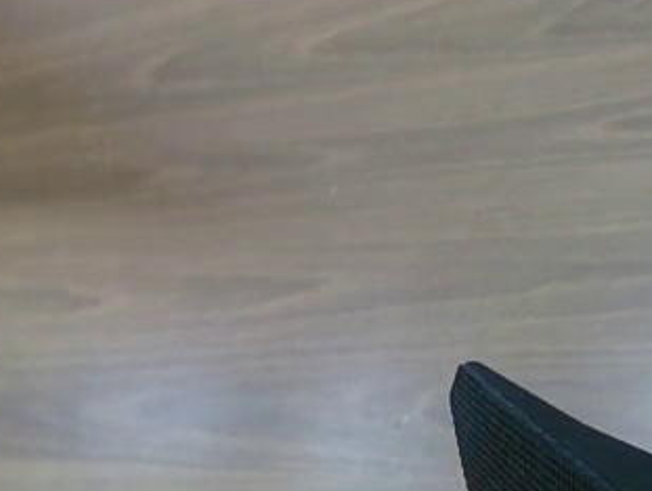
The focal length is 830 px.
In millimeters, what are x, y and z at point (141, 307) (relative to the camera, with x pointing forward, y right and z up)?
(463, -105, -35)

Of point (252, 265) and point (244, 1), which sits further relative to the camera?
point (244, 1)

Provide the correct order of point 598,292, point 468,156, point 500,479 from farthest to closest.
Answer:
1. point 468,156
2. point 598,292
3. point 500,479

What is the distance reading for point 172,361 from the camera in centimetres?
44.6

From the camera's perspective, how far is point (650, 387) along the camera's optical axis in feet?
1.236

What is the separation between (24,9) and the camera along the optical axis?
0.568 metres

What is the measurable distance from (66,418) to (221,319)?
0.107 metres

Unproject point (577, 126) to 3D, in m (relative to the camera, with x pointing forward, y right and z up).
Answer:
(0.426, 0.123, 0.058)

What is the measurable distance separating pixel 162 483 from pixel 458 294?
18.1 cm

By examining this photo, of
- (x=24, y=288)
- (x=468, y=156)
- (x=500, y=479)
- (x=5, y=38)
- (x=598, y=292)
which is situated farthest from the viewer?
(x=5, y=38)

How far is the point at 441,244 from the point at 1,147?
0.299 metres

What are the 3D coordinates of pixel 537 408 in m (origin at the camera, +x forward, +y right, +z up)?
(0.123, 0.030, -0.024)

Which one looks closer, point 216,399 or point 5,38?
point 216,399

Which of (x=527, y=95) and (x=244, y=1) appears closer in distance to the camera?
(x=527, y=95)

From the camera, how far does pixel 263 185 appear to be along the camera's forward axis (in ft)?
1.532

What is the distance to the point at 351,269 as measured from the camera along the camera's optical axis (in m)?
0.435

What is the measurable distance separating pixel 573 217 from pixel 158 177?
0.763 feet

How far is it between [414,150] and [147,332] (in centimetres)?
17.6

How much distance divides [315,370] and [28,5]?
1.117 feet

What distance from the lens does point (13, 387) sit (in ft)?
1.544

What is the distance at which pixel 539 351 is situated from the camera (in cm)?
39.5

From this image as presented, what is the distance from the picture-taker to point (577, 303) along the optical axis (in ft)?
1.305

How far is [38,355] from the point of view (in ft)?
1.549
